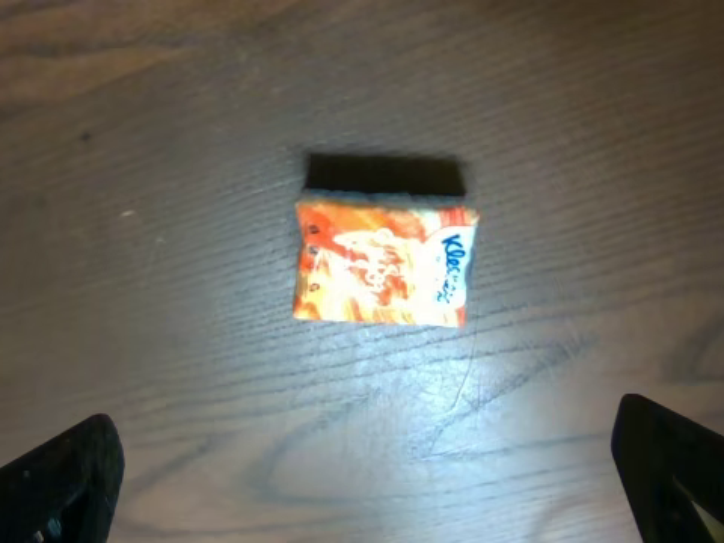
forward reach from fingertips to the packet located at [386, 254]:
11 cm
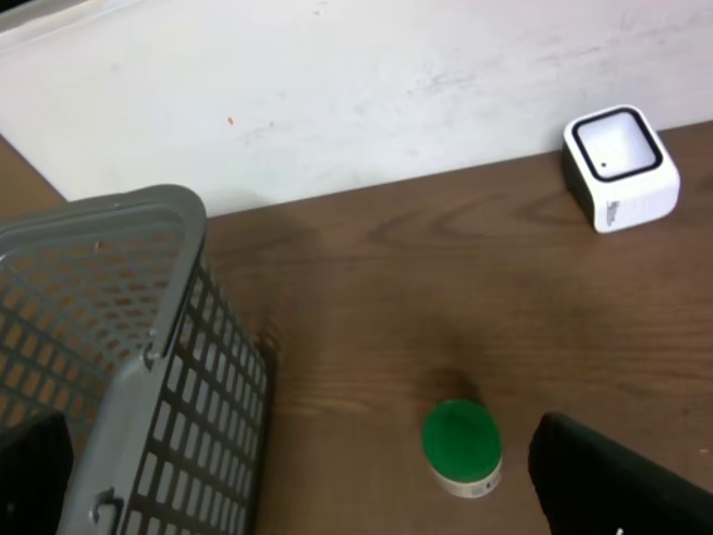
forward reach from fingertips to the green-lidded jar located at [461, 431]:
24 cm
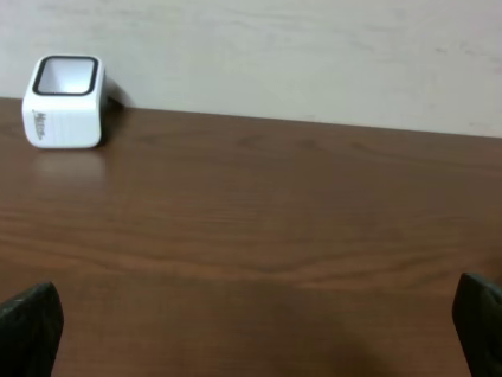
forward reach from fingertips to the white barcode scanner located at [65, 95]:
38 cm
